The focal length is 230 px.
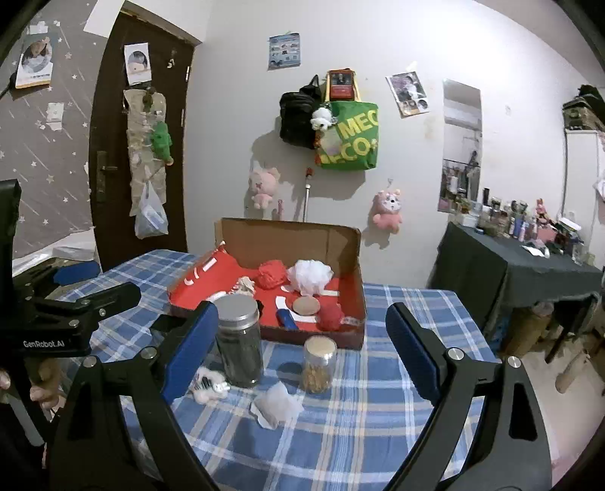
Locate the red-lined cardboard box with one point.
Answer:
(351, 264)

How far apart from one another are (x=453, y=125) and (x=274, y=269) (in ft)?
4.510

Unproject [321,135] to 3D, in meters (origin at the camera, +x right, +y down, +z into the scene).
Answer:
(0.110, -0.541, 1.109)

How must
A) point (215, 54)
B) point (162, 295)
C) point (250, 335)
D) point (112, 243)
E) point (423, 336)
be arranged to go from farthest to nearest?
point (215, 54)
point (112, 243)
point (162, 295)
point (250, 335)
point (423, 336)

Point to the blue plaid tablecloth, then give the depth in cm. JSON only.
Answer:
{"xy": [378, 415], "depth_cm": 22.2}

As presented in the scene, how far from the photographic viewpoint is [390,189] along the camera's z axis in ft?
4.229

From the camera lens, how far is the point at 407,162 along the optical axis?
3.999ft

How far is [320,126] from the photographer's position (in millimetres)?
1046

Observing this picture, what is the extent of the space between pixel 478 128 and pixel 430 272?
1.022 metres

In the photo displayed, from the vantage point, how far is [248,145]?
1.381m

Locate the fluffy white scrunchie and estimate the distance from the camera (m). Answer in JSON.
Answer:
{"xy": [210, 385], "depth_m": 0.252}

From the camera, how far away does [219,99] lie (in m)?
1.316

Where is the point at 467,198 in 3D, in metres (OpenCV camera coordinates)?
(1.052, -0.265, 1.184)

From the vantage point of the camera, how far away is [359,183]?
4.331ft

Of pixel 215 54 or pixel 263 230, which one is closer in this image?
pixel 263 230

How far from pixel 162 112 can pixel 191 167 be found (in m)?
0.483

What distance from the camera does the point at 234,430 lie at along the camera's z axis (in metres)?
0.199

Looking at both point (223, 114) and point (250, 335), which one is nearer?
point (250, 335)

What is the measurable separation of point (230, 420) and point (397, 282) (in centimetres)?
144.1

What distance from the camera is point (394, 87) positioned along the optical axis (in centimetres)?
109.0
